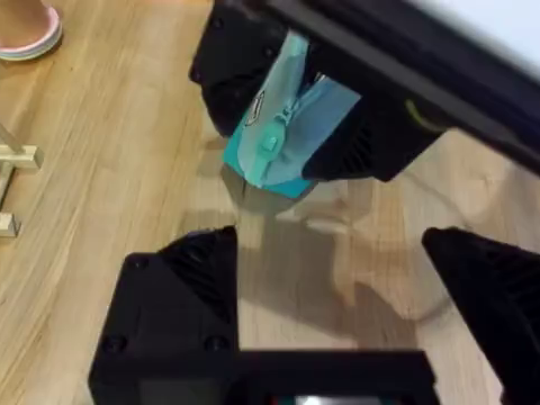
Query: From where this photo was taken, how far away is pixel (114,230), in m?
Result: The camera is 0.334m from pixel (114,230).
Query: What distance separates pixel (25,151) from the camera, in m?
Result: Roughly 0.347m.
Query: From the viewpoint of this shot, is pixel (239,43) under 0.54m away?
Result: yes
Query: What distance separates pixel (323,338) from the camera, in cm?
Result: Somewhere near 30.4cm.
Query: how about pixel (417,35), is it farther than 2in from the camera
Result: yes
